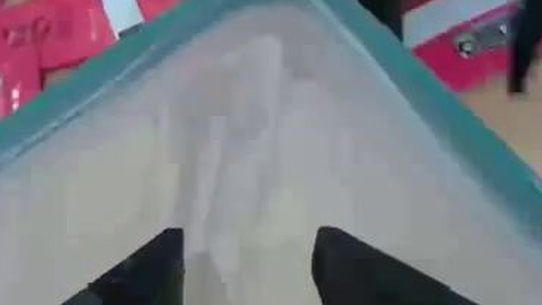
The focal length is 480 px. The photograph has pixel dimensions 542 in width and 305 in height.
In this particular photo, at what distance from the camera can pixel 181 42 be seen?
0.215 metres

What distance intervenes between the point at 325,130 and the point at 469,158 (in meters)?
0.052

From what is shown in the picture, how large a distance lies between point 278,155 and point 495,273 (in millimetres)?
86

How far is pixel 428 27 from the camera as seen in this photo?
0.621ft

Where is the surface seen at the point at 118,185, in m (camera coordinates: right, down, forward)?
(-0.068, 0.014, 0.206)

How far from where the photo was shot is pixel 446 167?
0.182 meters

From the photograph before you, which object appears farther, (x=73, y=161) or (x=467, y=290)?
(x=73, y=161)

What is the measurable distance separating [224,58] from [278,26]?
26 millimetres

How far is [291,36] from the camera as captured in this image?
0.207m

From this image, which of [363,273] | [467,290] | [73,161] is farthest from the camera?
[73,161]

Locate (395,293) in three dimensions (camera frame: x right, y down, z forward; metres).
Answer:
(0.019, 0.022, 0.077)

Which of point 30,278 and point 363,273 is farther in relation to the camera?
point 30,278

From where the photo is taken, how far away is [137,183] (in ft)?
0.672

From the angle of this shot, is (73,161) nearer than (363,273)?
No

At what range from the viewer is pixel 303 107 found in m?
0.199

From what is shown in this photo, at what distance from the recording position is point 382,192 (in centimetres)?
18.5

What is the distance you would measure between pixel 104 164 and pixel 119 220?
0.027 m

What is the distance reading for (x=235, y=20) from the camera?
0.214 meters

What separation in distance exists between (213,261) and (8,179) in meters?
0.107

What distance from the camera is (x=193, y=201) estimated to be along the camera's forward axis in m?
0.198

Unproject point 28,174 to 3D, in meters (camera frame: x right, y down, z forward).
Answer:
(-0.113, 0.010, 0.211)

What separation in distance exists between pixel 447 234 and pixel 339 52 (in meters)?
0.081

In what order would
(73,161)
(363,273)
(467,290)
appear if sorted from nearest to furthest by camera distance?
1. (363,273)
2. (467,290)
3. (73,161)
